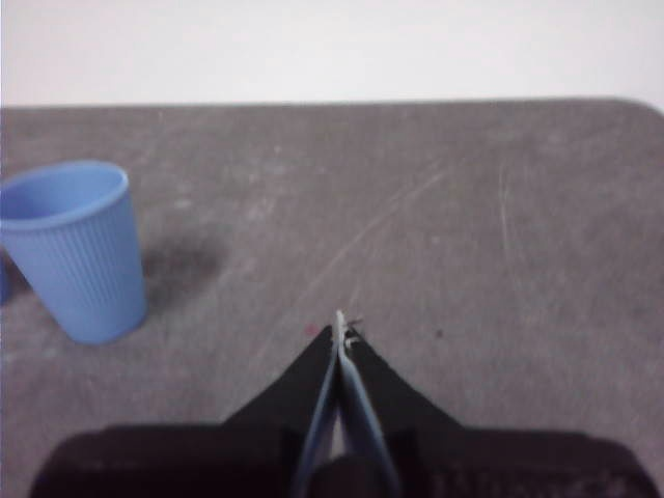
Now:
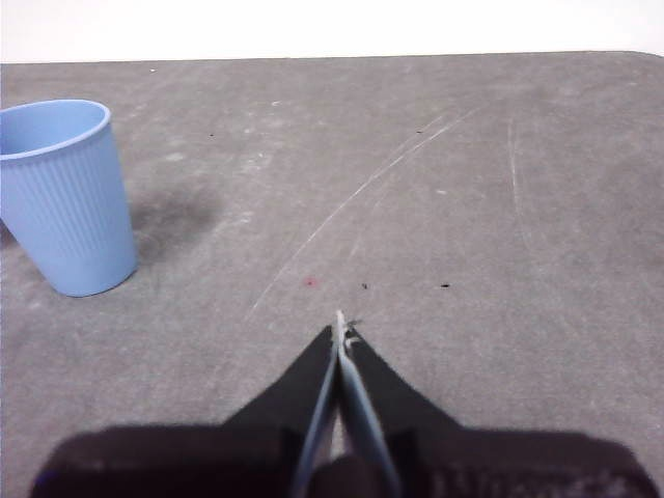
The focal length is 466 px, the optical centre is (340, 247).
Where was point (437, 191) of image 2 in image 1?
[432, 239]
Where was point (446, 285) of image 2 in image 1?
[440, 334]
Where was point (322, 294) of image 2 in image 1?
hidden
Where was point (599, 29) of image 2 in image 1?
[585, 78]
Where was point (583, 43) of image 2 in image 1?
[571, 91]
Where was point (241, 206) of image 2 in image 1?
[245, 254]
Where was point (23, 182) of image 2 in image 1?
[48, 242]
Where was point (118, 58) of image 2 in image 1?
[128, 103]
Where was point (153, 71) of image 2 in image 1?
[161, 115]
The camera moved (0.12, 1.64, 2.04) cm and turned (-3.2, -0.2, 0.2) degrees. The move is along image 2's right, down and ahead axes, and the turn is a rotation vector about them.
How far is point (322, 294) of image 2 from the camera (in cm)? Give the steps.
Same point in image 1: hidden, so can't triangulate
Depth: about 29.9 cm
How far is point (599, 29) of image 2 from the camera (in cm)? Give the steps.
Same point in image 1: (585, 78)
Lens distortion: small
With the camera's turn undone = (585, 78) rotated by (3.2, 0.2, -0.2) degrees = (592, 47)
Shift in y = 47 - 29 = 18 px
Pixels from centre = 47 - 247 = -200 px
Depth = (focal length * move down - pixels from centre * move ahead) / shift = (466 * 1.64 - (-200) * 2.04) / 18 = (764.24 - (-408)) / 18 = 1172.24 / 18 = 65.1 cm
